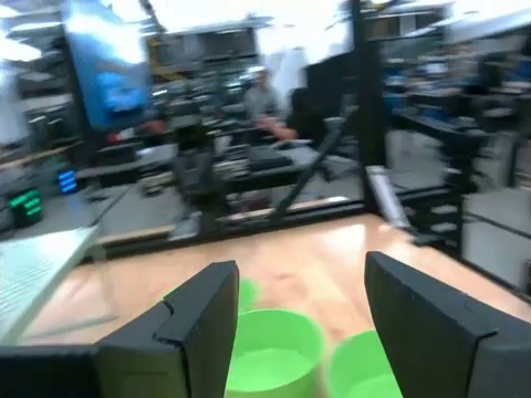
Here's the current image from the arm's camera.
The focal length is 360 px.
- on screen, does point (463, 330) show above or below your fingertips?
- Below
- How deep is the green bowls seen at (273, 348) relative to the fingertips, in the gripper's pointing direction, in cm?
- Roughly 21.5 cm
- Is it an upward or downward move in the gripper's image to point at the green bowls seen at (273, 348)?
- Down
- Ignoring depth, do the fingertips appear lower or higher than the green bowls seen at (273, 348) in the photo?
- Higher
